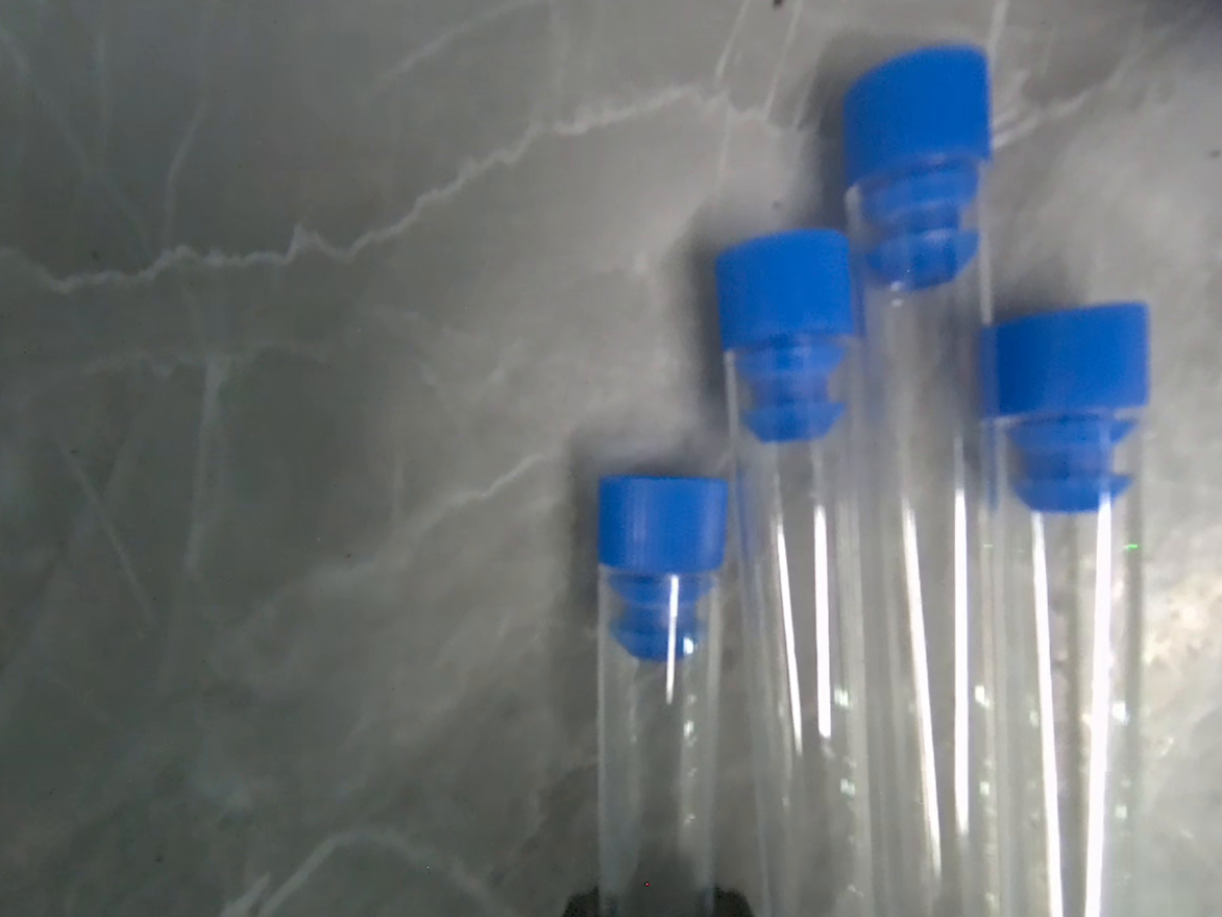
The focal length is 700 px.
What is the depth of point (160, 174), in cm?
9.7
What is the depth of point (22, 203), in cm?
10.1
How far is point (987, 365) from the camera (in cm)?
7.9
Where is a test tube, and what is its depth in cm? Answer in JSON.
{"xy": [657, 513], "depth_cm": 8.8}
